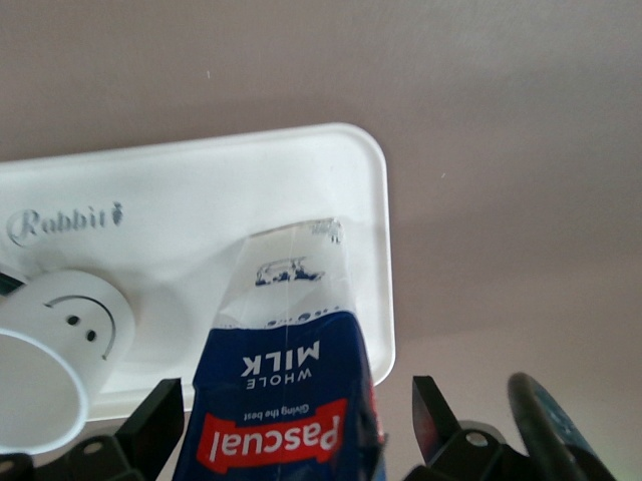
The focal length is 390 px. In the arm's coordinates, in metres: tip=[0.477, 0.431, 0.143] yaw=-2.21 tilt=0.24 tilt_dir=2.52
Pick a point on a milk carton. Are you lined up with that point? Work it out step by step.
Milk carton: at (286, 391)
Where the gripper would land: (306, 256)
Offset right in the image ≈ -0.002 m
Offset up in the image ≈ 0.017 m (measured parallel to the ground, though from here the point appears below the landing spot)
Image right, in the arm's axes = (cos(yaw), sin(yaw)) = (cos(-2.21), sin(-2.21)) = (-0.597, -0.803)
Image up, in the arm's axes = (-sin(yaw), cos(yaw)) = (0.803, -0.597)
Move = offset right × image right + offset up × image up = -0.002 × (-0.597, -0.803) + 0.017 × (0.803, -0.597) = (0.015, -0.009) m
Goal = tip + move = (0.477, 0.431) + (0.015, -0.009) = (0.492, 0.422) m
Distance to move = √(0.015² + (-0.009)²) = 0.017 m
Lined up (within 0.02 m)? 0.017 < 0.02, so yes
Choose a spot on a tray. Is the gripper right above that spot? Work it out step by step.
Tray: at (201, 191)
Where the gripper would land: (306, 256)
Offset right in the image ≈ -0.071 m
Offset up in the image ≈ 0.053 m
Image right, in the arm's axes = (cos(yaw), sin(yaw)) = (cos(-2.21), sin(-2.21)) = (-0.597, -0.803)
Image up, in the arm's axes = (-sin(yaw), cos(yaw)) = (0.803, -0.597)
Move = offset right × image right + offset up × image up = -0.071 × (-0.597, -0.803) + 0.053 × (0.803, -0.597) = (0.085, 0.025) m
Goal = tip + move = (0.477, 0.431) + (0.085, 0.025) = (0.562, 0.456) m
Distance to move = √(0.085² + 0.025²) = 0.089 m
Lined up (within 0.02 m)? 0.089 ≥ 0.02, so no
